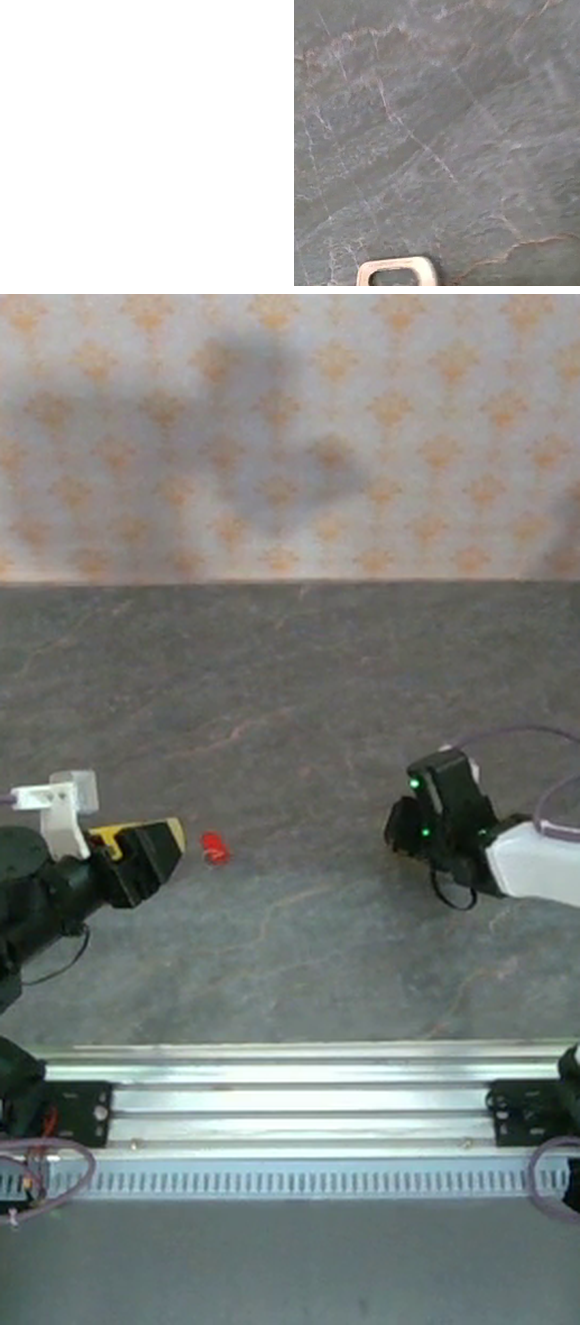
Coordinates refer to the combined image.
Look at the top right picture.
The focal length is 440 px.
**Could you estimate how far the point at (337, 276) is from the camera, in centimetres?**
11.7 centimetres

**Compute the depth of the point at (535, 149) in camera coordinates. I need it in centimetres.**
10.3 centimetres

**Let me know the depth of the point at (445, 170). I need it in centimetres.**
11.0 centimetres

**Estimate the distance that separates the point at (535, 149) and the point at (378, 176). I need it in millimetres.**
42 millimetres

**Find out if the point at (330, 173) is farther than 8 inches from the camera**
No

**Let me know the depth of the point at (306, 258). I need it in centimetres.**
12.1 centimetres

